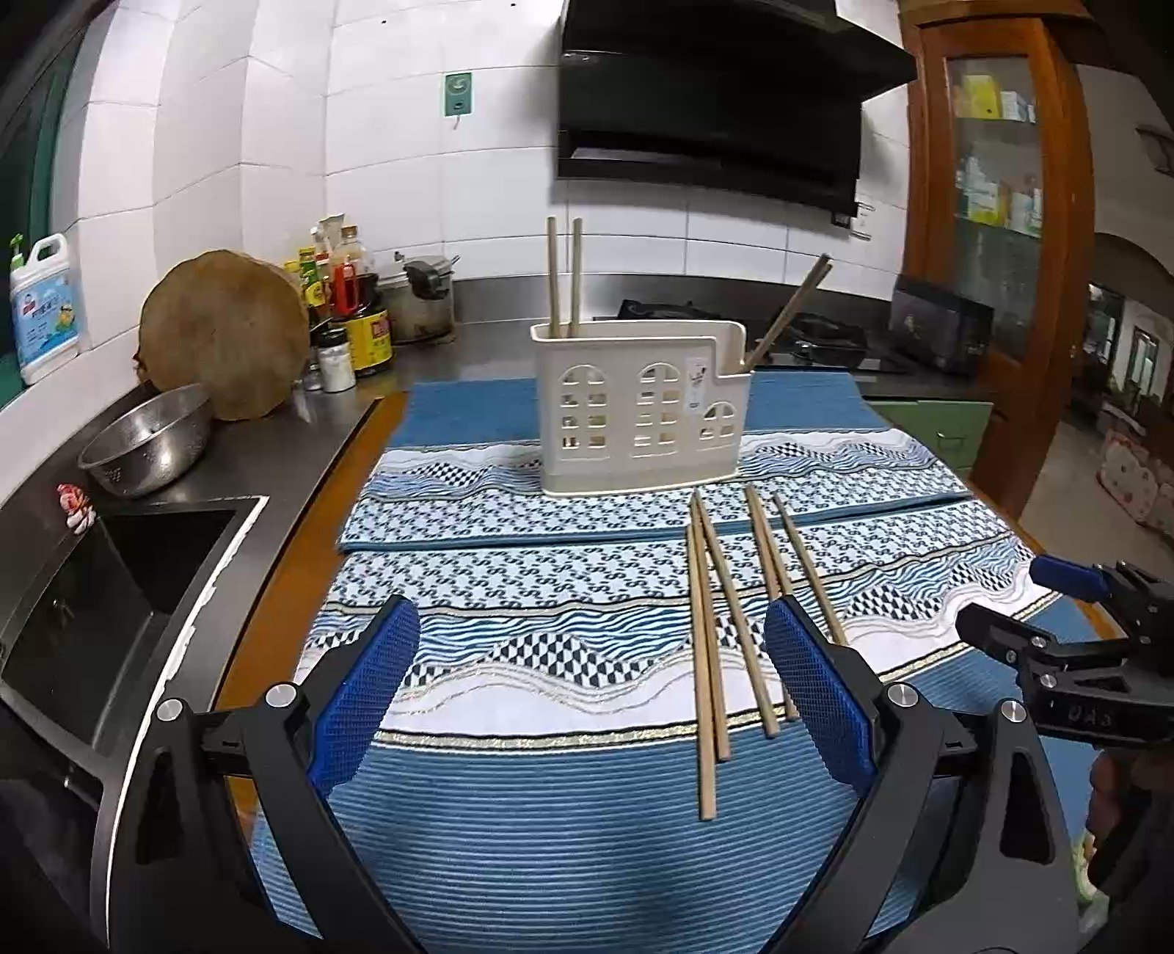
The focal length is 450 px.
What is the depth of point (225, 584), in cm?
30.7
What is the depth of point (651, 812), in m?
0.178
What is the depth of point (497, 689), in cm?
24.1
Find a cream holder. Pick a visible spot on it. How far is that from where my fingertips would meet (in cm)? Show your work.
Where the fingertips would meet: at (591, 592), depth: about 13.1 cm
Cream holder: at (639, 412), depth: about 37.3 cm
Forward = object depth - fingertip depth = 37.3 - 13.1 = 24.2 cm
Right of the fingertips: about 3.9 cm
Down from the fingertips: about -8.7 cm
Straight-line distance = sqrt(forward^2 + right^2 + down^2) = sqrt(24.2^2 + 3.9^2 + (-8.7)^2) = 26.0 cm
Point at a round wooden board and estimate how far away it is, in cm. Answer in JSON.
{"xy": [223, 335], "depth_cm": 53.4}
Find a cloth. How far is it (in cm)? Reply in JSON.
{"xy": [514, 808], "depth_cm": 17.9}
